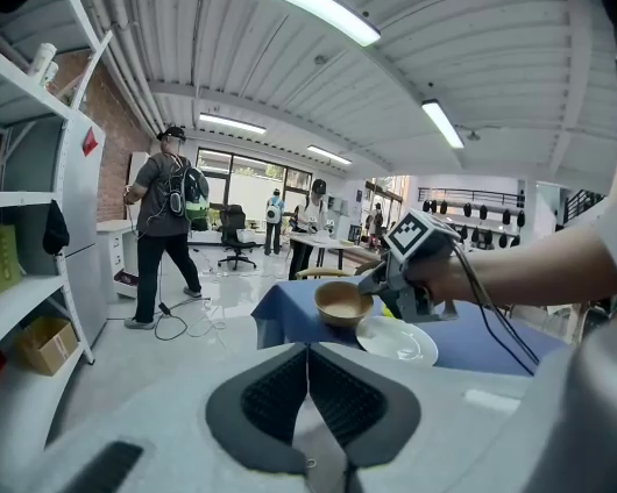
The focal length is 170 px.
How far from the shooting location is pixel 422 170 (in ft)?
13.794

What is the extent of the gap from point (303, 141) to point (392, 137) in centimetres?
213.8

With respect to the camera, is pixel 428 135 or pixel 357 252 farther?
pixel 357 252

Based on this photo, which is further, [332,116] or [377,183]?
[377,183]

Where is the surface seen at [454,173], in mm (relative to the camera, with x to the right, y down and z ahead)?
(3741, -1925, 3632)

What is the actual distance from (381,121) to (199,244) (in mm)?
4687

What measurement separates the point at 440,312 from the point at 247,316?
1.614m

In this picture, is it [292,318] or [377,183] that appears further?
[377,183]

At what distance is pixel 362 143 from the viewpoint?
3.709m

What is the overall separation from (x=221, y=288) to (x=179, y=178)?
1.429 meters

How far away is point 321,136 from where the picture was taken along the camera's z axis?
3315 mm

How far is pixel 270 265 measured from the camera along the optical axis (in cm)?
331.6

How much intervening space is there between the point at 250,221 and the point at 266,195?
88.4 centimetres

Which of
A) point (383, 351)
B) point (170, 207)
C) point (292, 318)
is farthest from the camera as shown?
point (170, 207)

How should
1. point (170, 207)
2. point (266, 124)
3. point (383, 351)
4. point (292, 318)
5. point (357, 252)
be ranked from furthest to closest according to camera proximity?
point (357, 252), point (266, 124), point (170, 207), point (292, 318), point (383, 351)

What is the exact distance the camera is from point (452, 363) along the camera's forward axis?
221mm

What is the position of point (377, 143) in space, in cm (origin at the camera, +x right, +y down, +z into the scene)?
(153.5, -231.3, 351.3)

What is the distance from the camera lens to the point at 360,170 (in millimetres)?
5248

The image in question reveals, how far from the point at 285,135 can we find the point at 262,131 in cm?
109.8

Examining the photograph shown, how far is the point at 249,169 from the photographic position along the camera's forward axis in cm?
466.7

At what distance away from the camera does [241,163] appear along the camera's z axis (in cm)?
451.7

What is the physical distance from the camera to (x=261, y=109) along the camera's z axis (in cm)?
256.2

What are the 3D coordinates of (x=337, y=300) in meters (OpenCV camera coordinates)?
(0.062, 0.117, 0.367)
